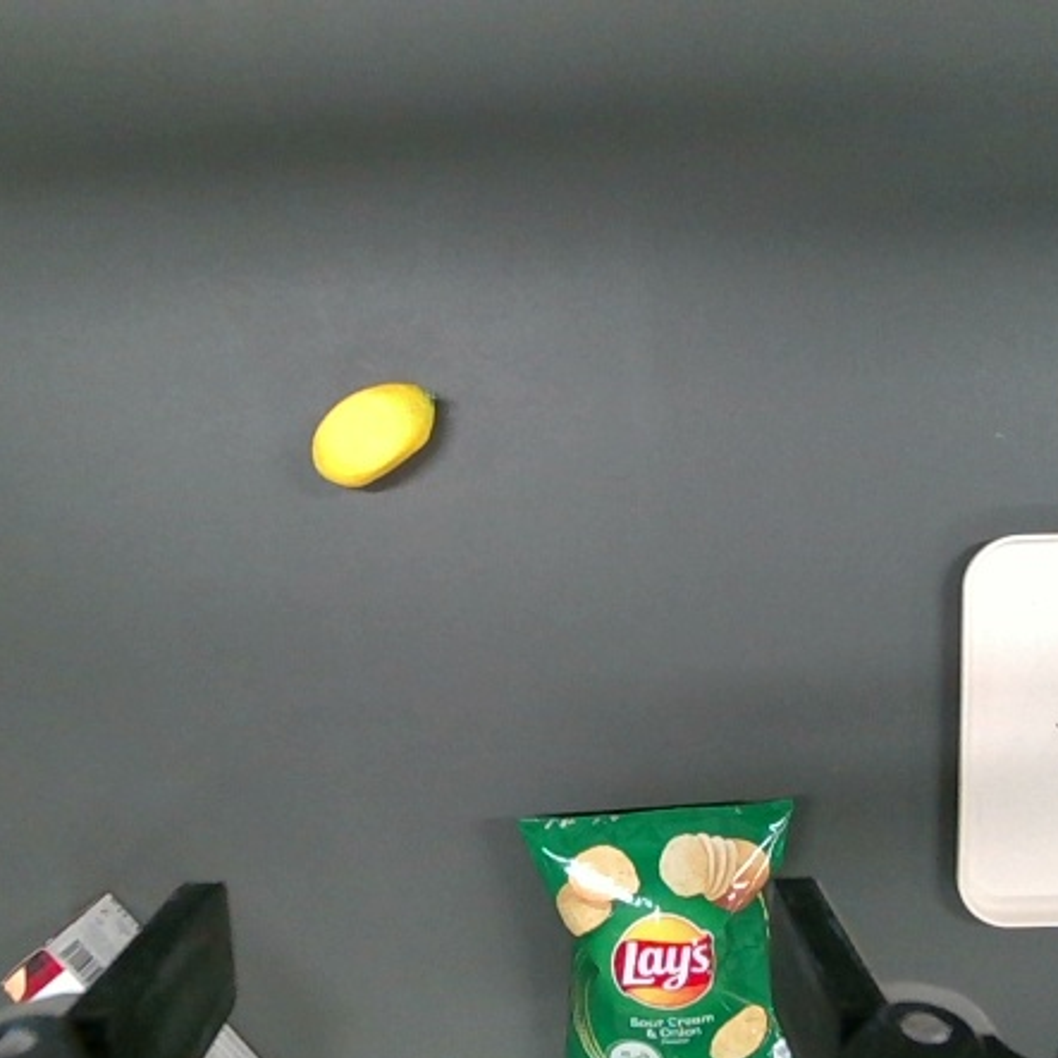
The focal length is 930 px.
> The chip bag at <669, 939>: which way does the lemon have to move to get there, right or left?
right
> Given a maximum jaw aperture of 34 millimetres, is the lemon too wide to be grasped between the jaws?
yes
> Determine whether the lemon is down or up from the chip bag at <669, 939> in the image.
up
